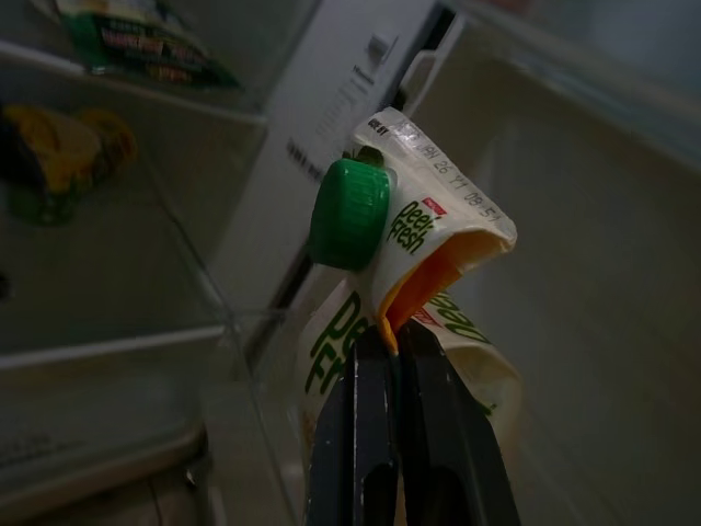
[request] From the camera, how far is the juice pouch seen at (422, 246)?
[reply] 0.087 meters.
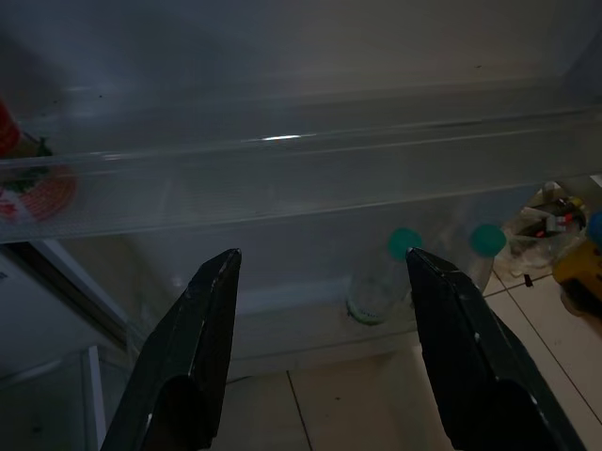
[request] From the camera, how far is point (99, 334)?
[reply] 0.430 meters.
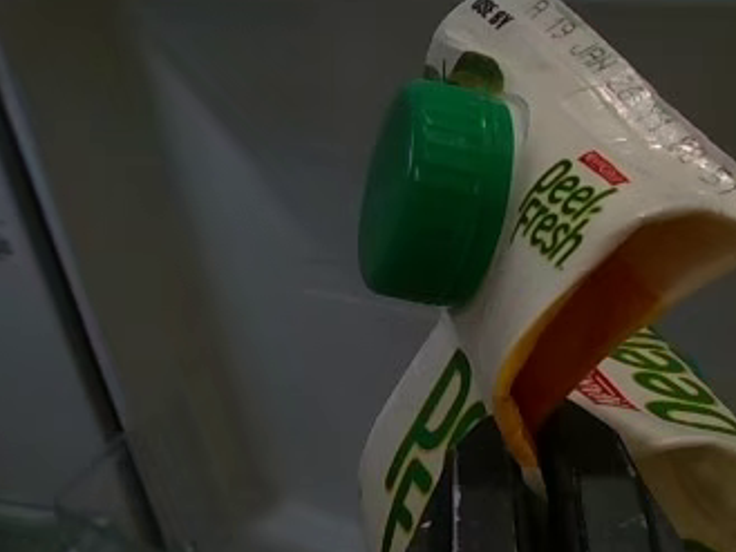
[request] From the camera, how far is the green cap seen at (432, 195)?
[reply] 0.095 meters.
